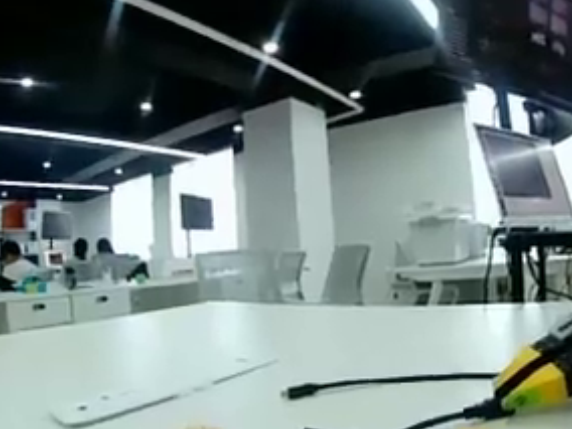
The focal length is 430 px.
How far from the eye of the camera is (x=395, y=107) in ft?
16.21

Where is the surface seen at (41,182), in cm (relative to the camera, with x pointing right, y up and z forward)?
(-380.8, 53.2, 579.8)

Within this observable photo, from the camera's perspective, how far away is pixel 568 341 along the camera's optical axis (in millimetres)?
268

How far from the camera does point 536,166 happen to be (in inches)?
35.97

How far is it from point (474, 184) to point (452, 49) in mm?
3920

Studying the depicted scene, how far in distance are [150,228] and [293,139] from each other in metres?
2.91

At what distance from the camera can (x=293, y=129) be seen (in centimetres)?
416.8

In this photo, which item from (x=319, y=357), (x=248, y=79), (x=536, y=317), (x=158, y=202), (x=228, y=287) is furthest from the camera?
(x=158, y=202)

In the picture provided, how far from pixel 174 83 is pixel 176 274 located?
6.976ft

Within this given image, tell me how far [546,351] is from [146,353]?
20.56 inches

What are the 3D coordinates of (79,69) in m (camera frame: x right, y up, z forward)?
(-2.029, 1.403, 3.615)

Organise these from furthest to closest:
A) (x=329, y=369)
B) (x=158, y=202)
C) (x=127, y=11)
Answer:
(x=158, y=202), (x=127, y=11), (x=329, y=369)

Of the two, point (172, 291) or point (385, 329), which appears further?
point (172, 291)

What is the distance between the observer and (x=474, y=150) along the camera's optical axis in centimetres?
434.9

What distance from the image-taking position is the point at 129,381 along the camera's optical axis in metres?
0.44

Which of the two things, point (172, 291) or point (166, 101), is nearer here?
point (172, 291)

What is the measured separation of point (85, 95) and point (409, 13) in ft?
11.04

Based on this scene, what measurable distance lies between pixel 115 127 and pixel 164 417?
209.41 inches

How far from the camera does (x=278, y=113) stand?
4317 millimetres

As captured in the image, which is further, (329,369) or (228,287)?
(228,287)

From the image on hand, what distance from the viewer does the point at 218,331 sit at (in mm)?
745

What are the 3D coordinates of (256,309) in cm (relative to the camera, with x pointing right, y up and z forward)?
(-7.4, -23.1, 102.6)

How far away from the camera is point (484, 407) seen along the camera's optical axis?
262mm
